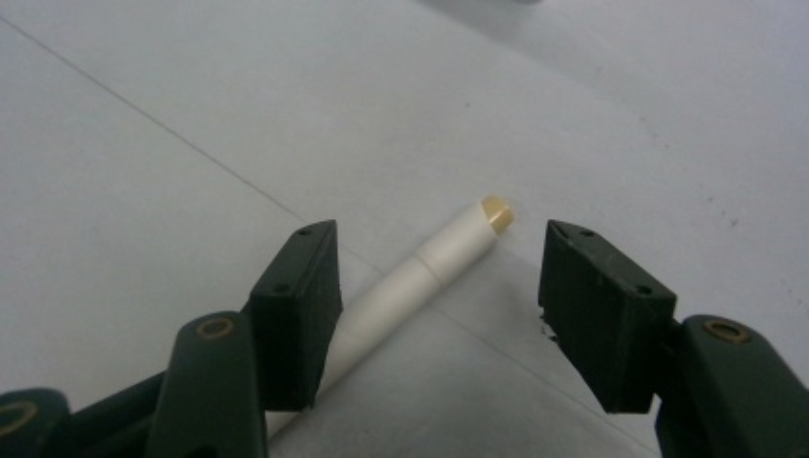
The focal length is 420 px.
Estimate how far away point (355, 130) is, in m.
0.132
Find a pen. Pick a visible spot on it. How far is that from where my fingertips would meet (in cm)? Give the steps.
Where the fingertips would meet: pixel (436, 252), depth ~ 11.2 cm
Pen: pixel (420, 273), depth ~ 11.3 cm
Forward = object depth - fingertip depth = 11.3 - 11.2 = 0.1 cm
Right of the fingertips ~ -0.4 cm
Down from the fingertips ~ 0.6 cm
Total distance = sqrt(forward**2 + right**2 + down**2) = sqrt(0.1**2 + (-0.4)**2 + 0.6**2) = 0.7 cm
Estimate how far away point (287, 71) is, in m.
0.138
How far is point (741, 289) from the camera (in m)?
0.119
